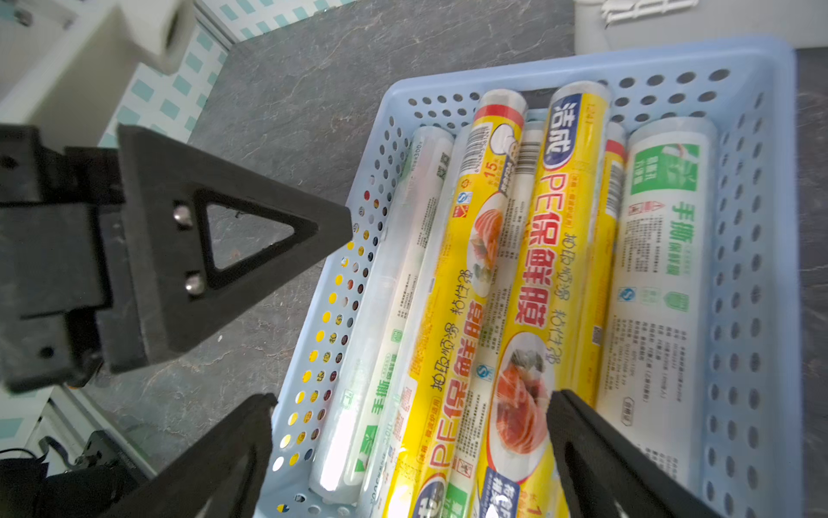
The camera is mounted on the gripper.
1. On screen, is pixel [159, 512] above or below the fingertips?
Below.
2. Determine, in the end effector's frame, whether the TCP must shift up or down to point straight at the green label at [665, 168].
Up.
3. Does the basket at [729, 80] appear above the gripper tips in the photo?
Yes.
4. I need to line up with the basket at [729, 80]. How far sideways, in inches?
Right: 7.5 inches.
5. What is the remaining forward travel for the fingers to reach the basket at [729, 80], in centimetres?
13.5 centimetres.
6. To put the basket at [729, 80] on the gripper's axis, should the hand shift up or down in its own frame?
Up.
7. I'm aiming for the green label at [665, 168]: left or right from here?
Right.
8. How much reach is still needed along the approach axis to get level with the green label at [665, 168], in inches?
5.0 inches.
